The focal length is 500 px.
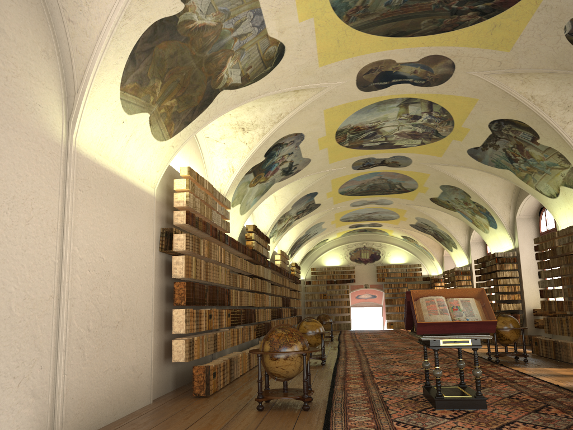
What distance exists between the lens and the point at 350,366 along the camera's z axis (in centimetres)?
1430

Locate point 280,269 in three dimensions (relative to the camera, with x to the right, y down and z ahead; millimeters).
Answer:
(-302, 2297, 25536)

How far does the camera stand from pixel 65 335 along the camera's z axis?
6.66m

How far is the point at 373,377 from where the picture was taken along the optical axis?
12.0 m

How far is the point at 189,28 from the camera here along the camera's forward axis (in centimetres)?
802

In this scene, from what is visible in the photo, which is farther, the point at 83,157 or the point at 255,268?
the point at 255,268

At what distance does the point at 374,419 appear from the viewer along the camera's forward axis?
7.47 m

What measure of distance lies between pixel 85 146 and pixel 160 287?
3.92 m

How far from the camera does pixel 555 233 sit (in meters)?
15.2

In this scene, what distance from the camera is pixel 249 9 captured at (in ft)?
27.9

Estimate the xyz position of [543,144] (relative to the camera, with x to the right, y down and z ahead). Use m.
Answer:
(7.40, -2.32, 14.28)

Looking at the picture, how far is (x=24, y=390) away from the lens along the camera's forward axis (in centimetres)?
592

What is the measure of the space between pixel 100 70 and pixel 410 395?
25.5 ft

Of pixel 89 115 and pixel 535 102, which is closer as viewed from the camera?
pixel 89 115

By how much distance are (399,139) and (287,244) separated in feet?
45.1

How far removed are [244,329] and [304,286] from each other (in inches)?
939

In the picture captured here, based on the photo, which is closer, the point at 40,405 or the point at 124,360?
the point at 40,405

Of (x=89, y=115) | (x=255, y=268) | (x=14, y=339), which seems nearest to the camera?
(x=14, y=339)

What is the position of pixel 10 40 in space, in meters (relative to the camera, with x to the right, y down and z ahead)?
(-3.31, -2.22, 5.95)

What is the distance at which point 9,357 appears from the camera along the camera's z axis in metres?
5.68

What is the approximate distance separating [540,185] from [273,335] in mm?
11934

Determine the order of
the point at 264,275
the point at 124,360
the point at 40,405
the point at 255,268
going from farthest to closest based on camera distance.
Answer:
1. the point at 264,275
2. the point at 255,268
3. the point at 124,360
4. the point at 40,405

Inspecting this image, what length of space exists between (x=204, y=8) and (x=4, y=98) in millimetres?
3473
